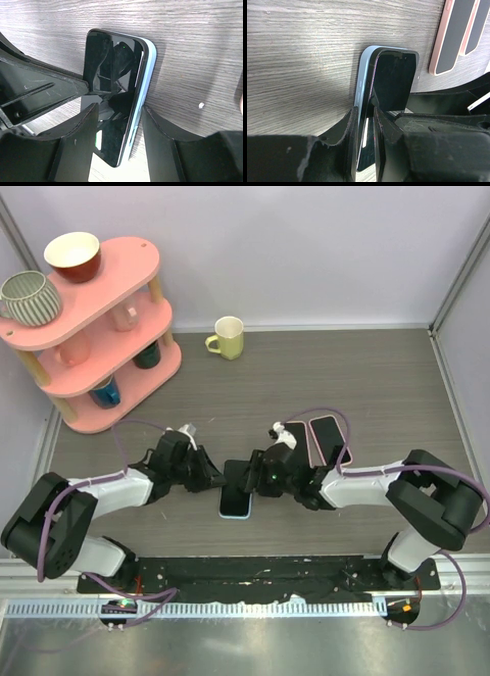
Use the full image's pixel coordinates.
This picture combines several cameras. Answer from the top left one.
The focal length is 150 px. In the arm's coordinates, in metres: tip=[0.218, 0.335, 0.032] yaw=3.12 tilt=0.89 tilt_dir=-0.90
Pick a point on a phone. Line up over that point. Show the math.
Phone: pixel (110, 76)
Where the gripper would land: (119, 108)
Offset right in the picture: about -0.007 m
Offset up in the picture: about 0.033 m
Picture right, in the arm's axes = (cos(yaw), sin(yaw)) = (cos(3.12), sin(3.12)) = (-1.000, 0.022)
Picture up, in the arm's axes = (-sin(yaw), cos(yaw)) = (-0.022, -1.000)
Move = offset right * picture right + offset up * picture up = -0.007 * (-1.000, 0.022) + 0.033 * (-0.022, -1.000) = (0.006, -0.033) m
Goal = tip + move = (0.218, 0.335) + (0.006, -0.033) = (0.224, 0.302) m
Distance to move = sqrt(0.006^2 + (-0.033)^2) = 0.034 m
Already lined up (within 0.02 m)? 0.034 >= 0.02, so no
